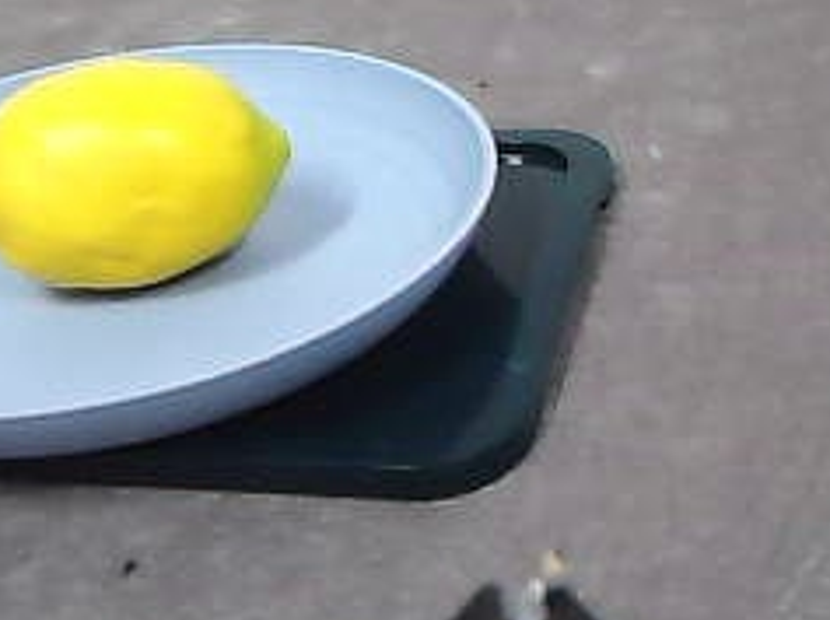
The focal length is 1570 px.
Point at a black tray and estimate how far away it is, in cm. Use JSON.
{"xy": [418, 422], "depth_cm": 36.2}
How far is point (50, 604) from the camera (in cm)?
33.1
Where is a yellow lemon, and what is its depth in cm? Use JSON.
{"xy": [117, 169], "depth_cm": 38.5}
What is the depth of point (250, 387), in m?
0.350
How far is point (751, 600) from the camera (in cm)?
31.3
